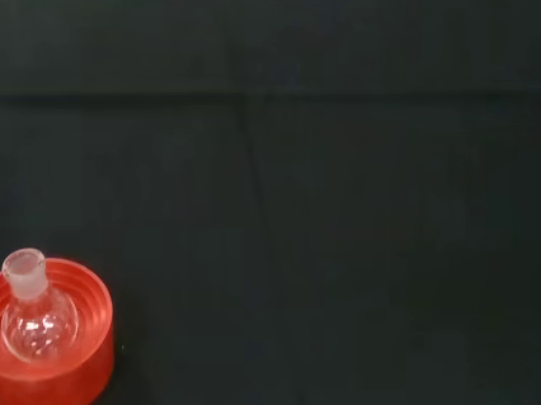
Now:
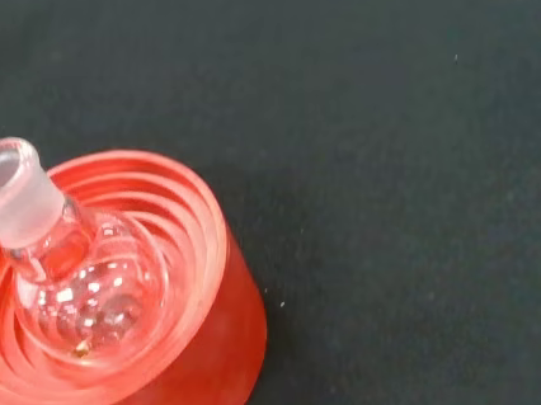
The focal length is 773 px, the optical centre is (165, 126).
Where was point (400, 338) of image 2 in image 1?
[175, 367]
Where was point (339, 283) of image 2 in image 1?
[150, 340]
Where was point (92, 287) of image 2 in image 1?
[45, 325]
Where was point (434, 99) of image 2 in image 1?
[204, 256]
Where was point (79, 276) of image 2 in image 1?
[41, 318]
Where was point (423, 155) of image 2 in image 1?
[195, 284]
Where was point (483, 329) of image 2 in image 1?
[210, 366]
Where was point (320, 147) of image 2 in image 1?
[147, 272]
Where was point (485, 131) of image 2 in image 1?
[224, 276]
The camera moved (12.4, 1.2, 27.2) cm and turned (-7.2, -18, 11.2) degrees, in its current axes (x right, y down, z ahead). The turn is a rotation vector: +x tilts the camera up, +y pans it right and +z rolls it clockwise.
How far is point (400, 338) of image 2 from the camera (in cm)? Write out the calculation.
Same point in image 1: (175, 367)
Lens distortion: small
Without the rotation = (175, 367) rotated by (7.2, 18, -11.2) degrees = (462, 245)
Parallax in y = 245 - 338 = -93 px
Pixels from centre = 245 - 126 = 119 px
Depth = (focal length * move down - pixels from centre * move ahead) / parallax = (773 * 1.2 - 119 * 27.2) / (-93) = (927.6 - 3236.8) / (-93) = -2309.2 / (-93) = 24.8 cm
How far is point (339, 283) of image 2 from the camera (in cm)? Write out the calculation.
Same point in image 1: (150, 340)
Lens distortion: small
Without the rotation = (150, 340) rotated by (7.2, 18, -11.2) degrees = (430, 221)
Parallax in x = 430 - 339 = 91 px
Pixels from centre = 430 - 165 = 265 px
Depth = (focal length * move right - pixels from centre * move ahead) / parallax = (773 * 12.4 - 265 * 27.2) / 91 = (9585.2 - 7208) / 91 = 2377.2 / 91 = 26.1 cm
